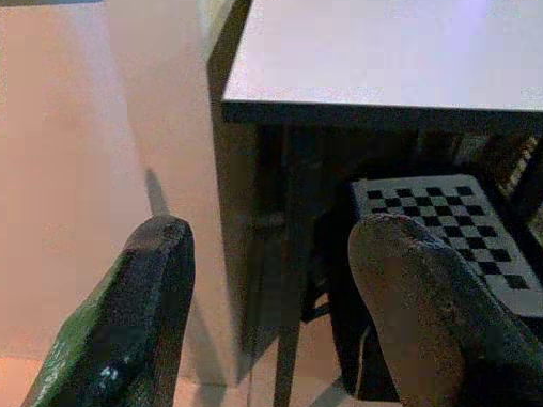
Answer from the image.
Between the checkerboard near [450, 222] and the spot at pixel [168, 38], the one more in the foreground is the spot at pixel [168, 38].
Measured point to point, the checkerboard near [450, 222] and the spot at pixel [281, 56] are 649 mm apart.
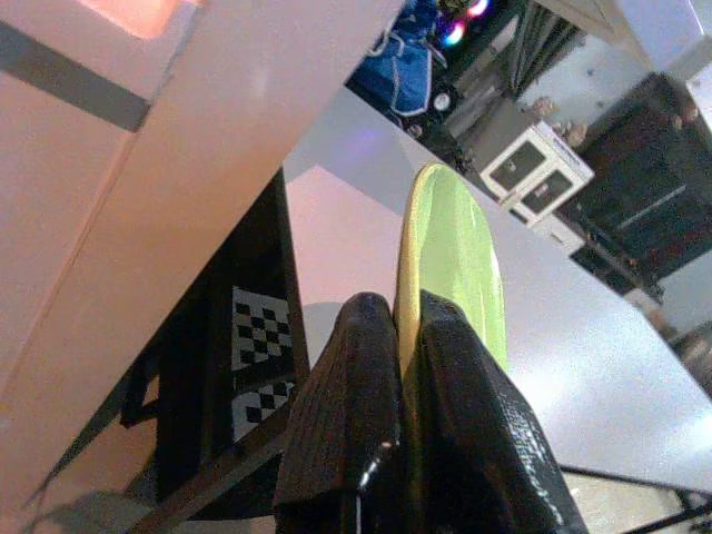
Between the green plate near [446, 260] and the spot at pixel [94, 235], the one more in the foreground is the green plate near [446, 260].
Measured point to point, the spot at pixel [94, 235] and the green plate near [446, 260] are 284 mm apart.
